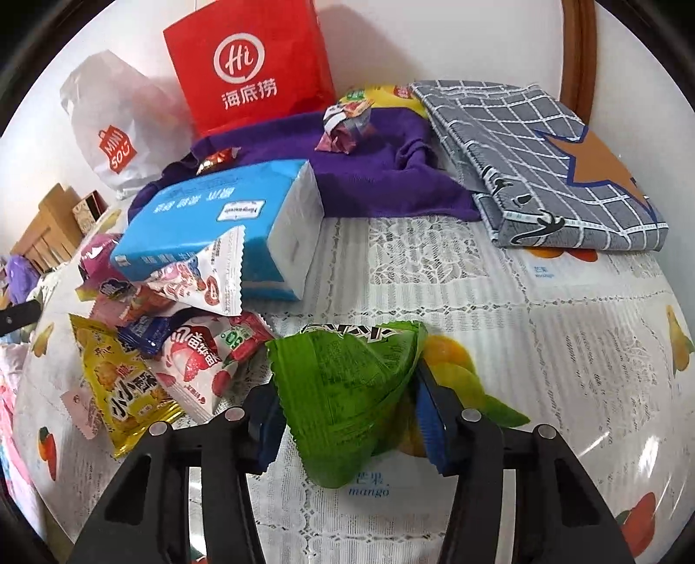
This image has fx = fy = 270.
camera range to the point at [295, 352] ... 0.066 meters
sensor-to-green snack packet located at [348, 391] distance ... 0.073 meters
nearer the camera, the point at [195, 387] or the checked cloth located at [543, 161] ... The point at [195, 387]
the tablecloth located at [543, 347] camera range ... 0.121 meters
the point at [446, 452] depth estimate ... 0.062 meters
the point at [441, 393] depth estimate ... 0.085 meters
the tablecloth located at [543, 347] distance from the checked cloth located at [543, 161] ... 0.213 meters
